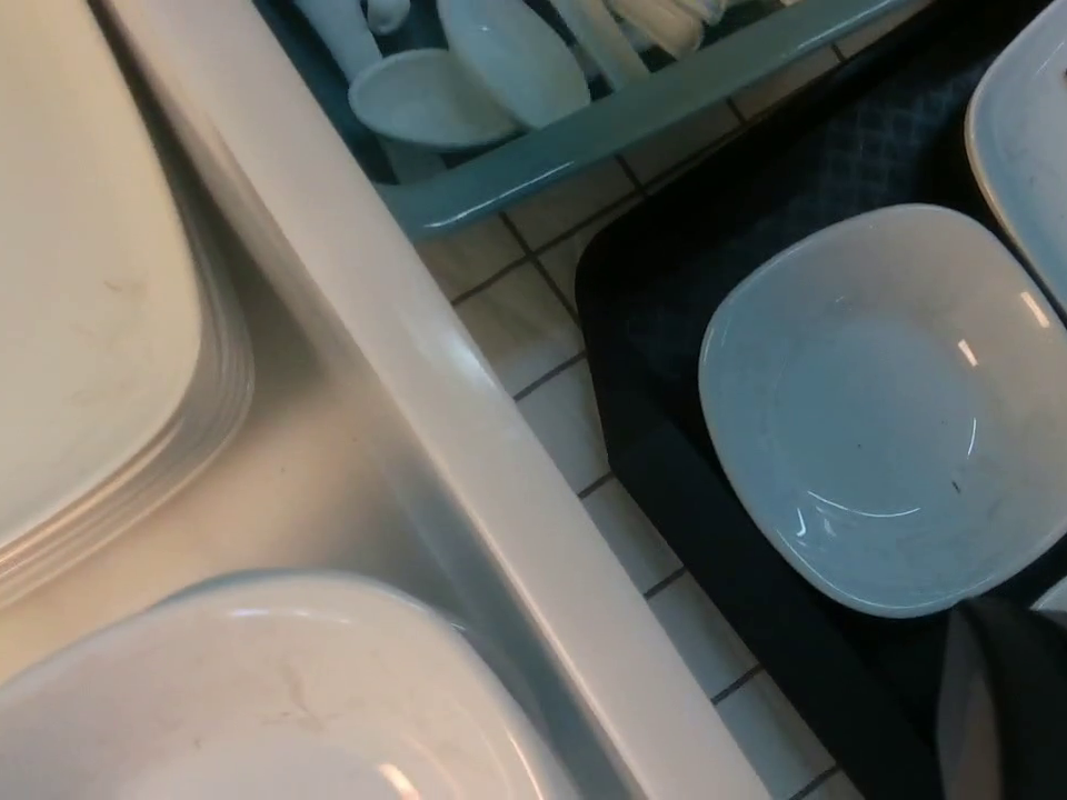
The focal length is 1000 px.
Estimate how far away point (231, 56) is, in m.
0.20
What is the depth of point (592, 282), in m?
0.34
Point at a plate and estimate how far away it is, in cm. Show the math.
Location: (910, 429)
Endpoints: (794, 246), (1007, 577)
Size in pixels = sqrt((1007 - 794)^2 + (577 - 246)^2) = 394 px
Real size: about 12.7 cm
Distance = focal length * real size / size in pixels = 1000 * 12.7 / 394 = 32.2 cm
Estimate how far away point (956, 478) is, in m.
0.34
